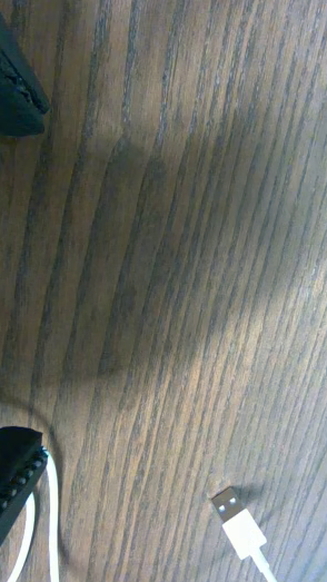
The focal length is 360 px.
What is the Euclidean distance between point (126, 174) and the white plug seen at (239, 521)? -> 16.1 centimeters
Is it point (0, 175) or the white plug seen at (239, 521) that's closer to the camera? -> point (0, 175)
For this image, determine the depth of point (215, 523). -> 18.7 centimeters
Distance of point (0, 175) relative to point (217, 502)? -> 17.3 centimeters
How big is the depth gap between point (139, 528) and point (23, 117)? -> 8.9 centimeters
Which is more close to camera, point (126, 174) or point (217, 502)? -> point (126, 174)
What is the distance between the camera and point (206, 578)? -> 20.0 centimeters
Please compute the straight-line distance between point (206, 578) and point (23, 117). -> 23.6 centimeters
